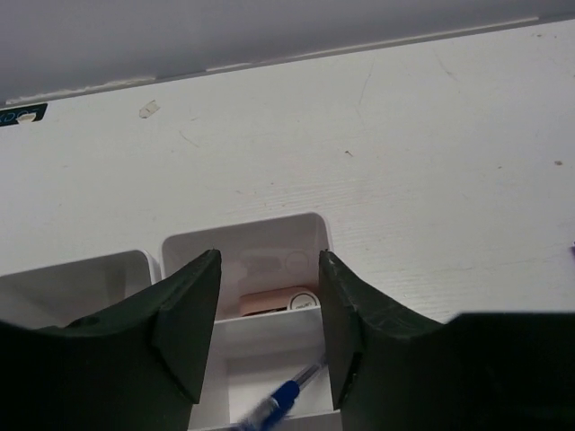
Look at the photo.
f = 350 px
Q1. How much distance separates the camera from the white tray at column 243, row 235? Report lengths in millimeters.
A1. 205 millimeters.

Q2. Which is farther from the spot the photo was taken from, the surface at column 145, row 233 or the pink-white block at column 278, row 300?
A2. The surface at column 145, row 233.

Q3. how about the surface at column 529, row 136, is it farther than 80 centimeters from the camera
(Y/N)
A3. N.

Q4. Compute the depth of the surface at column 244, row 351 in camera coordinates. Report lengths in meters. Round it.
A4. 0.27 meters.

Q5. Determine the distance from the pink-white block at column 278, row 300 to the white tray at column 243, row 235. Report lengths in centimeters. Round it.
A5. 10 centimeters.

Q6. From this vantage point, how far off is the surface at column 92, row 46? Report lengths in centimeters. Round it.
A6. 47 centimeters.

